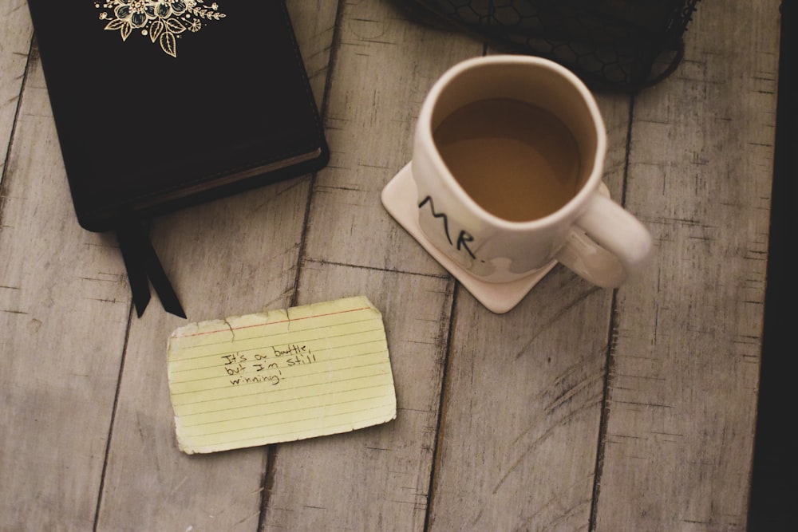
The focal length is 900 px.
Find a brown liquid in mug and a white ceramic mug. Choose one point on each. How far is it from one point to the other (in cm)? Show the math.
Brown liquid in mug: at (511, 157), depth: about 46.5 cm
White ceramic mug: at (533, 239), depth: about 41.5 cm
Gap across the image: about 4.4 cm
Depth gap = 46.5 - 41.5 = 5.0 cm
Distance = sqrt(gap across the image^2 + depth gap^2) = sqrt(4.4^2 + 5.0^2) = 6.7 cm
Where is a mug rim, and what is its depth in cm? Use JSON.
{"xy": [455, 183], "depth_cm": 40.5}
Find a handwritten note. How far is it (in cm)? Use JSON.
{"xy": [279, 376], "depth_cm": 52.8}
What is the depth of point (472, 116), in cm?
45.6
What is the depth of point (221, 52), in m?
0.515
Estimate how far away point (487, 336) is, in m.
0.533
